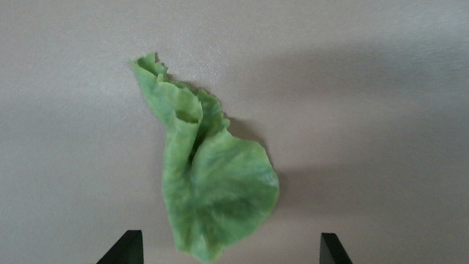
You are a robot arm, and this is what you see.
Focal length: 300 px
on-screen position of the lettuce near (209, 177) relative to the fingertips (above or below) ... above
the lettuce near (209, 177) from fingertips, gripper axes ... left 18 millimeters; up 29 millimeters; forward 41 millimeters
